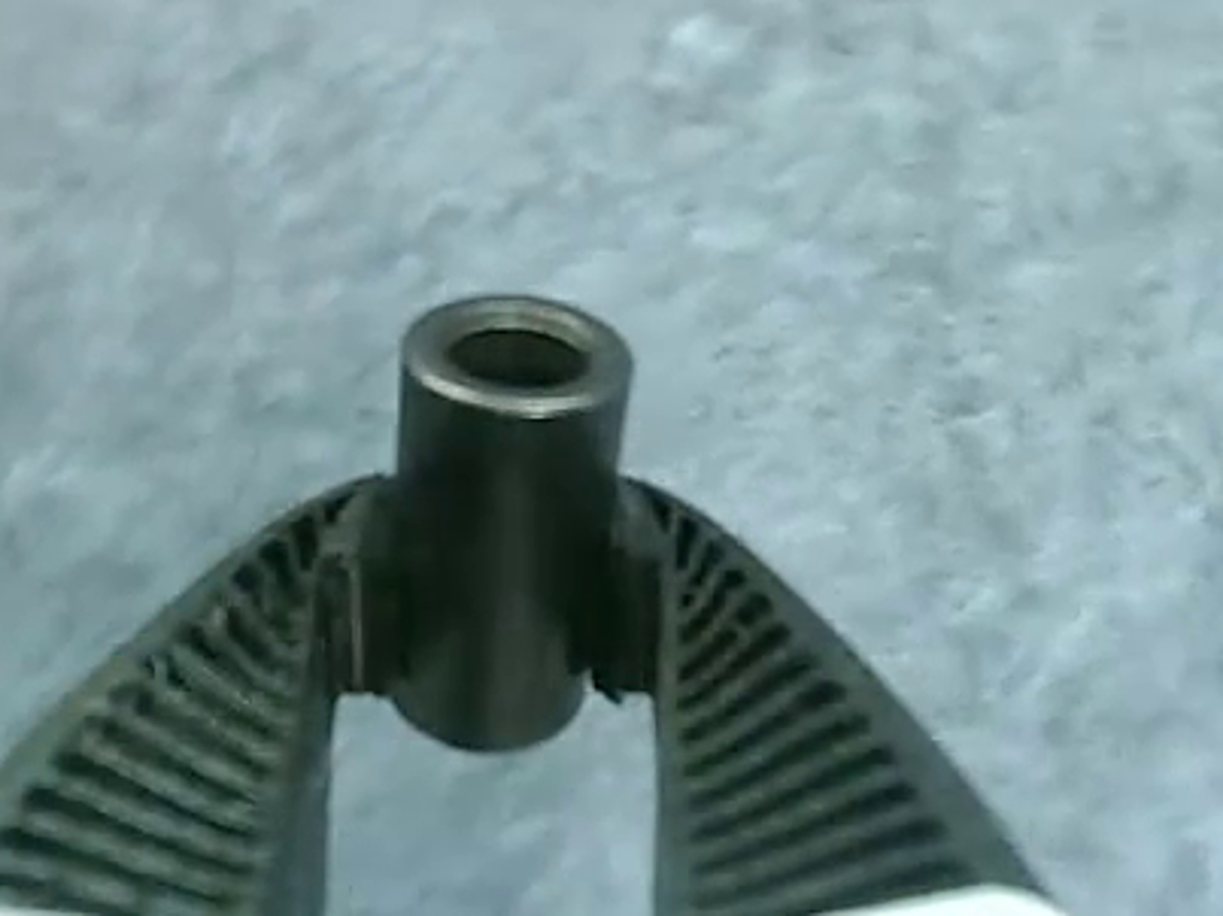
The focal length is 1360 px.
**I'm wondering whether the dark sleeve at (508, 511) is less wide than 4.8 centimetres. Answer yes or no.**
yes

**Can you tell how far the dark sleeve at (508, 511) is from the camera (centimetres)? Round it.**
The camera is 11 centimetres from the dark sleeve at (508, 511).

